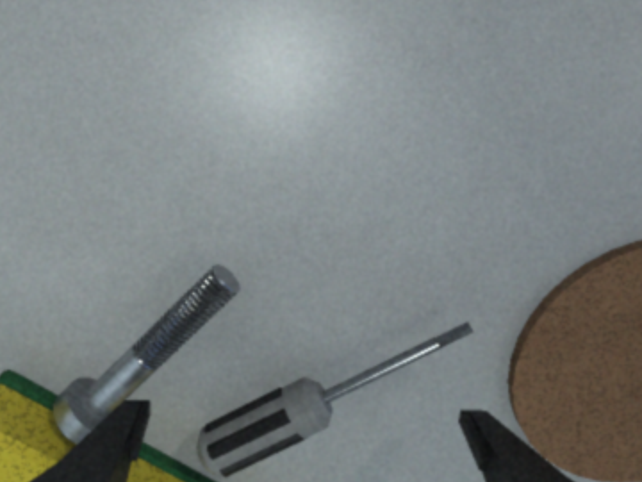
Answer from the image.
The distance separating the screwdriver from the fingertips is 0.5 cm.
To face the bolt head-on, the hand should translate 4.4 cm left and 1.5 cm up.
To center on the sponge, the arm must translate left.
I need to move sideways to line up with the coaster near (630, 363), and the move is 9.6 cm right.
